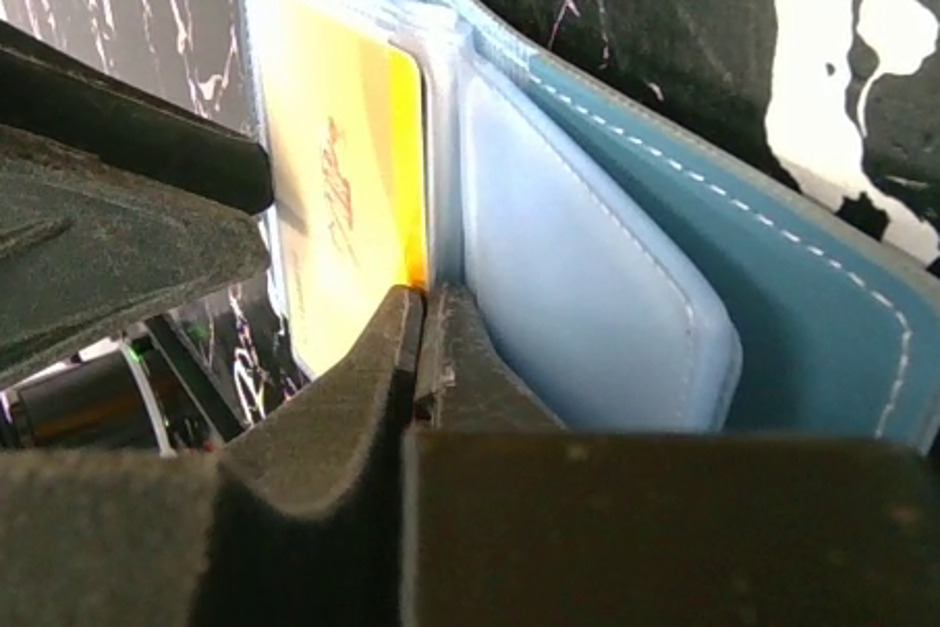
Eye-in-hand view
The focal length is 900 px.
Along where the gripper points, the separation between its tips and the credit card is 3.1 centimeters.
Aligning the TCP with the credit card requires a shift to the left.
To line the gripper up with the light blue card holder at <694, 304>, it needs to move 3.2 centimeters to the right.
